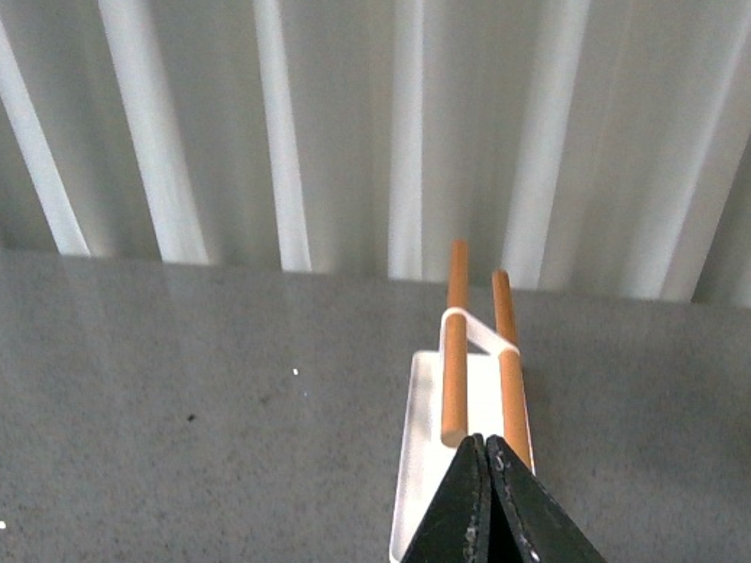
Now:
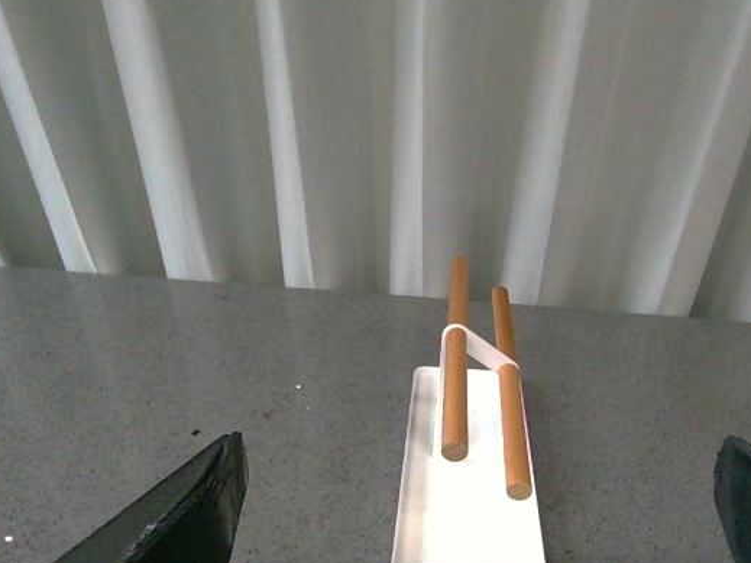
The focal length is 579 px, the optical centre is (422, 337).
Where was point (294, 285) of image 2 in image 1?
[291, 269]
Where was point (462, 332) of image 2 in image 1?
[462, 317]
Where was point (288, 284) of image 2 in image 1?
[285, 268]
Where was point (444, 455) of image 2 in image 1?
[444, 441]
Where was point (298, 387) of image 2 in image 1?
[295, 371]
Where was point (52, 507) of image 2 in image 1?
[46, 493]
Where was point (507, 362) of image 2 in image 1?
[507, 347]
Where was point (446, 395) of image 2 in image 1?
[445, 380]
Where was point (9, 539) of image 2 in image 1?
[2, 525]
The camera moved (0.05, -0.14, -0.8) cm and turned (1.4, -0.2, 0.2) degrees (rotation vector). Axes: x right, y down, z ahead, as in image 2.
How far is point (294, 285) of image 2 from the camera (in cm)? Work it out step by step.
Match in image 1: (291, 269)
Lens distortion: small
Corrected for the turn = (291, 269) rotated by (-1.4, 0.2, -0.2) degrees = (293, 284)
Shift in x = 293 − 294 = -1 px, too small to triangulate
Estimated depth ≈ 75.9 cm
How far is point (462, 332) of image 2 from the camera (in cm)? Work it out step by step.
Match in image 1: (462, 317)
Lens distortion: small
Corrected for the turn = (462, 317) rotated by (-1.4, 0.2, -0.2) degrees = (464, 331)
Shift in x = 464 − 462 = 2 px, too small to triangulate
Estimated depth ≈ 40.5 cm
